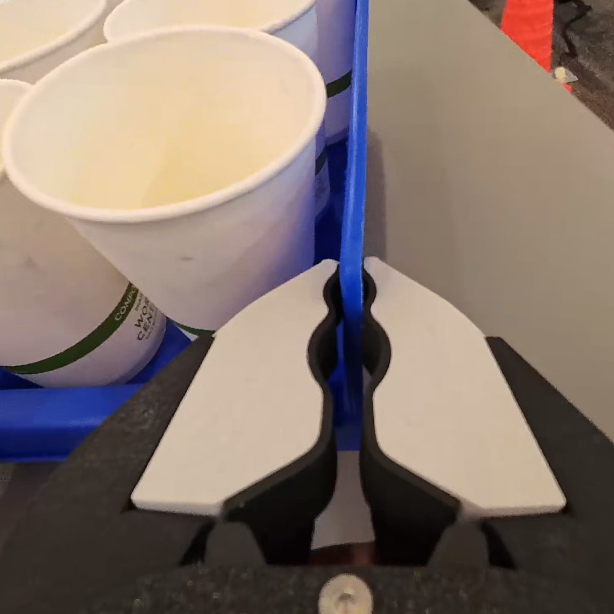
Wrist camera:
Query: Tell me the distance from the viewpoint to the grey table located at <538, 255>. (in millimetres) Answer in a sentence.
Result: The z-distance from the camera to the grey table located at <538, 255> is 223 mm.
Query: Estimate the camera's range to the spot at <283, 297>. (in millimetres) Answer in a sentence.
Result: The depth of the spot at <283, 297> is 108 mm.
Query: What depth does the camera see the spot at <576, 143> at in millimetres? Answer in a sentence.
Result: The camera is separated from the spot at <576, 143> by 274 mm.
